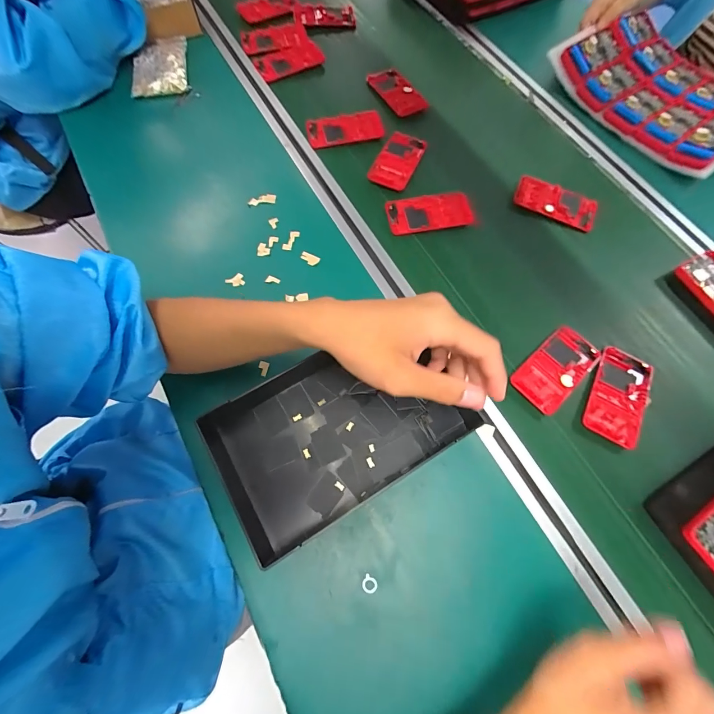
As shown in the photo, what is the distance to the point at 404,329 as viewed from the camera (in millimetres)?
253

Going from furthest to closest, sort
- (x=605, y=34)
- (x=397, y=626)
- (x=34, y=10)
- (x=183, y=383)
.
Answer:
(x=605, y=34), (x=34, y=10), (x=183, y=383), (x=397, y=626)

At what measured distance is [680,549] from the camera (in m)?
0.37

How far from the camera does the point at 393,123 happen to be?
1.940 feet

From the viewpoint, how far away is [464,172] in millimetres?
594

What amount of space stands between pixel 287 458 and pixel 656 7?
3.877 feet

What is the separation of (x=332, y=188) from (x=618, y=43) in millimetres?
633

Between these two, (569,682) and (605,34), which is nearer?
(569,682)

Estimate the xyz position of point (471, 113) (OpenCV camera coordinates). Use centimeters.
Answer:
(25.5, -54.3, 77.9)

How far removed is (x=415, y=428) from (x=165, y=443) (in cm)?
32.7

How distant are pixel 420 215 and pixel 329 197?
140 mm

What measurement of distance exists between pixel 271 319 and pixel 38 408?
21.7cm

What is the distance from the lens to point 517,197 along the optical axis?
534 mm

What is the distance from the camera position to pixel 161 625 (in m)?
0.37

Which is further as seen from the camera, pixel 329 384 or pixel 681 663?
pixel 329 384

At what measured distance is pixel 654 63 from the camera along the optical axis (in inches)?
26.32

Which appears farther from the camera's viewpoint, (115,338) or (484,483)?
(484,483)

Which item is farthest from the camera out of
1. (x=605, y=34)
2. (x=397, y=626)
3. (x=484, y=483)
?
(x=605, y=34)

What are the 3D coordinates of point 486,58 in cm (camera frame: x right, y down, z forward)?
(25.8, -59.4, 69.6)

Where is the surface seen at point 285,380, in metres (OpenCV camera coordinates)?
(-0.085, 0.028, 0.420)

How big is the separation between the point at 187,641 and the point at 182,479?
0.549ft

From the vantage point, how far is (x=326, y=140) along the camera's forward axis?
22.54 inches

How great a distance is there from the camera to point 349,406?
40.7cm
